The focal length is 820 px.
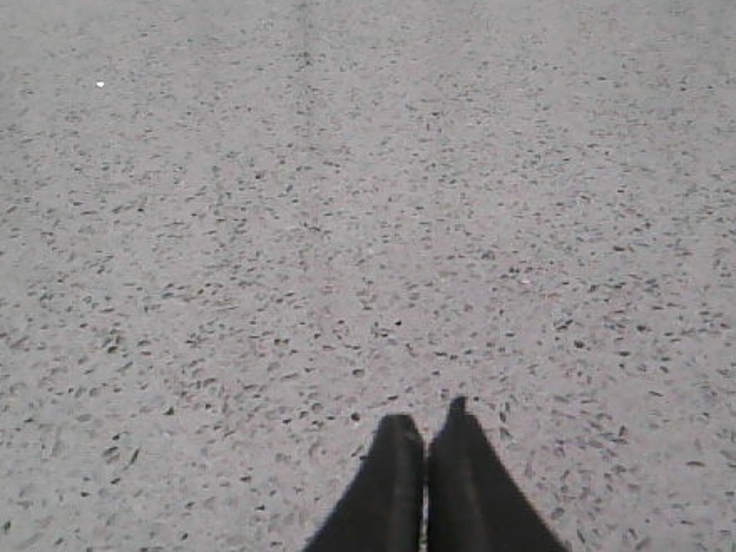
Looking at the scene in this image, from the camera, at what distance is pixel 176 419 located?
186mm

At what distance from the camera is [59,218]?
25.5cm

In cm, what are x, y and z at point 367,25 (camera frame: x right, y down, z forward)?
(0.0, -11.5, 37.5)

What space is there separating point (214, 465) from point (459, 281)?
0.080 m

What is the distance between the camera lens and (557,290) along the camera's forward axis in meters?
0.214

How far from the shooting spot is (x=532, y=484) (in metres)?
0.165

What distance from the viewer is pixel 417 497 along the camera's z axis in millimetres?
91

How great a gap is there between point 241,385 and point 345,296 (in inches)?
1.51

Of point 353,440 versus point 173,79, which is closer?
point 353,440

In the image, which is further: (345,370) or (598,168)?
(598,168)

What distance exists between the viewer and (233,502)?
0.548 feet

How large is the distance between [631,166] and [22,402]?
188 mm

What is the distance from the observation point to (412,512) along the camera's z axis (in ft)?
0.287

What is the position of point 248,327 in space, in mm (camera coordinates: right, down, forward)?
(-30, 13, 209)

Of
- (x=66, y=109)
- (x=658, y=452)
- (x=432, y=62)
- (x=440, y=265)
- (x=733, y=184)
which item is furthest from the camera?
(x=432, y=62)

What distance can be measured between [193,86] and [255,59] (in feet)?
0.108

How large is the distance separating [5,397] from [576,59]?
0.812ft

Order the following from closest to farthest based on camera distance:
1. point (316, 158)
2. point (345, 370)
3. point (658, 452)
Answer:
1. point (658, 452)
2. point (345, 370)
3. point (316, 158)

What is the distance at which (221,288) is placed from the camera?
222 millimetres

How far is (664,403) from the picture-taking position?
0.591 feet

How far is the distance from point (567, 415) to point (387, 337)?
48mm

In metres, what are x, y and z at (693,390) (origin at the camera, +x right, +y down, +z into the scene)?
(0.073, 0.026, 0.183)

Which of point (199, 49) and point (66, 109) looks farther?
point (199, 49)
